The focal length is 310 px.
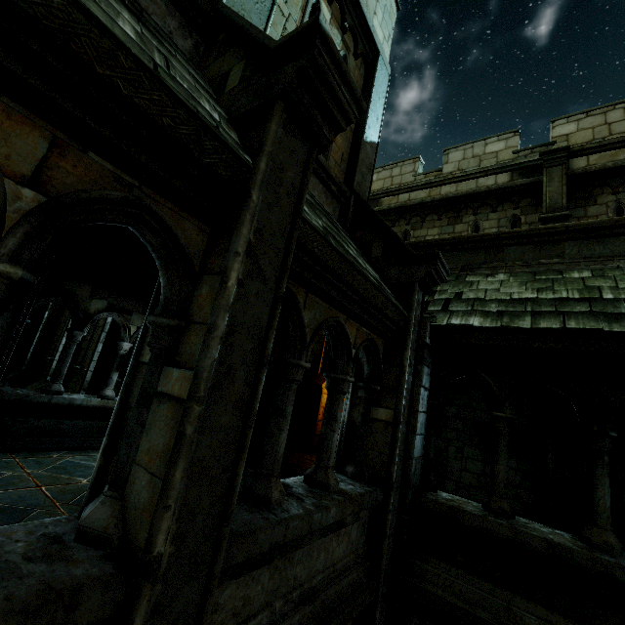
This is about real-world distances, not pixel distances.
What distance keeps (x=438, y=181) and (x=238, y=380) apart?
10.9 m

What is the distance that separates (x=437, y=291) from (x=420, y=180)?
7084mm

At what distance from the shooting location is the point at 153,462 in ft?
5.61

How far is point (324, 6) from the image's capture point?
17.6 feet

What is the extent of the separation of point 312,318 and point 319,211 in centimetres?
151

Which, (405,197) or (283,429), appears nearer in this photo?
(283,429)

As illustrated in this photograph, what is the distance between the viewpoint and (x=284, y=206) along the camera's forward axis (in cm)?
222

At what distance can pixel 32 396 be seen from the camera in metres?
5.55

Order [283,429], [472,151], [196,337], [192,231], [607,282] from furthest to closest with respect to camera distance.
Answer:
[472,151]
[607,282]
[283,429]
[192,231]
[196,337]

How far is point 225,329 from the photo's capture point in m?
1.81

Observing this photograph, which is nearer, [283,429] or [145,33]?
[145,33]

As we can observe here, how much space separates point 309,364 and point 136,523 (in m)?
1.77

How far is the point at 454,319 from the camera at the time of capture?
473 centimetres

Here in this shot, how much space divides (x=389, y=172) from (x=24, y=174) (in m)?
12.3

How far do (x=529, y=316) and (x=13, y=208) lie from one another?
5219mm

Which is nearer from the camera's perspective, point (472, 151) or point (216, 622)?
point (216, 622)

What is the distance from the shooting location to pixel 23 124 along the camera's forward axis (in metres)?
1.36

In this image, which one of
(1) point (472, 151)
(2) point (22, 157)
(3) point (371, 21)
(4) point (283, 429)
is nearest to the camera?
(2) point (22, 157)

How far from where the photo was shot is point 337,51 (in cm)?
212

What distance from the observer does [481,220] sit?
31.6ft

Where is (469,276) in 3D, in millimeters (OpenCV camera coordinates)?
(2882, -655, 5746)

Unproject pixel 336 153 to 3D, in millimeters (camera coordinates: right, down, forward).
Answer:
(440, -2920, 5750)

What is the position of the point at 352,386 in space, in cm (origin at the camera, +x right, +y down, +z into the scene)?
(59, 109, 464)
